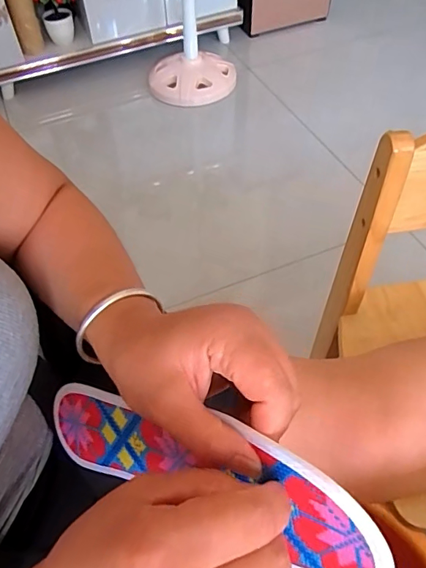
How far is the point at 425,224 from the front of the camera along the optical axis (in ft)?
1.703

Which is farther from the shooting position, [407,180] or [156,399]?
[407,180]

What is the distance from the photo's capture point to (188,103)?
1.391 meters

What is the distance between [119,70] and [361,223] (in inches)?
48.89

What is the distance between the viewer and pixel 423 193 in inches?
18.93

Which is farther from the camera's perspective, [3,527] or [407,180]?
[407,180]

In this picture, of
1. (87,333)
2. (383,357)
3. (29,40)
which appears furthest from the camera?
(29,40)

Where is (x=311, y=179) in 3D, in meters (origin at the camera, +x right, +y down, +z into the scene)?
(0.360, -0.383, 1.695)

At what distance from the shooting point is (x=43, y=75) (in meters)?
1.433

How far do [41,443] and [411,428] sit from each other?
310mm

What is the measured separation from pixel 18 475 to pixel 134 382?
163 millimetres

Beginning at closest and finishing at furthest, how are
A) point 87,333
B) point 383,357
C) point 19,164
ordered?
point 87,333 < point 19,164 < point 383,357

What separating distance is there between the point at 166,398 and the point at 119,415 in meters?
0.098

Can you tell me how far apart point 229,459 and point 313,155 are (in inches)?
57.37

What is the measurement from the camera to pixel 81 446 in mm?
340

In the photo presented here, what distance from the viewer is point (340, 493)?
0.195m

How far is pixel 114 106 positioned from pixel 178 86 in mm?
274

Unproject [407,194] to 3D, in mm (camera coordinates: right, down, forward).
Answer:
(197, -91, 477)

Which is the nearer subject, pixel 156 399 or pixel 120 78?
pixel 156 399

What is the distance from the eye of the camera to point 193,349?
0.750ft

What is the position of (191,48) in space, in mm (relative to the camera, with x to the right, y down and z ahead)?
(-68, -734, 1420)

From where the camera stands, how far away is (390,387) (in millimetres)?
423

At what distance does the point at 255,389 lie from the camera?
0.217 meters
